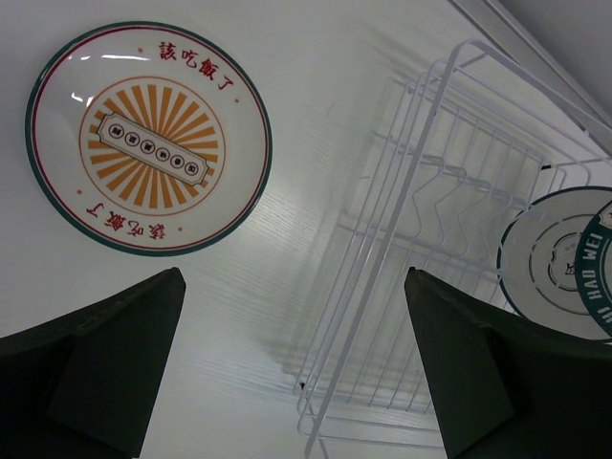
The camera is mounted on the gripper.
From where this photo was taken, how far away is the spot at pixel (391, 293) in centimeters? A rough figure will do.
46 centimetres
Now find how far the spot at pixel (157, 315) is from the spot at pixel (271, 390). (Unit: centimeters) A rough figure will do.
34 centimetres
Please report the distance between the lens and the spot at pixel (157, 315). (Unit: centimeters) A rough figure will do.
12 centimetres
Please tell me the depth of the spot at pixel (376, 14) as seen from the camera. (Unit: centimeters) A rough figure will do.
39 centimetres
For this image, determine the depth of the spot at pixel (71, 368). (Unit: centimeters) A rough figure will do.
8 centimetres
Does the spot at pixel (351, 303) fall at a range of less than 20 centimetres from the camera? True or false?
false
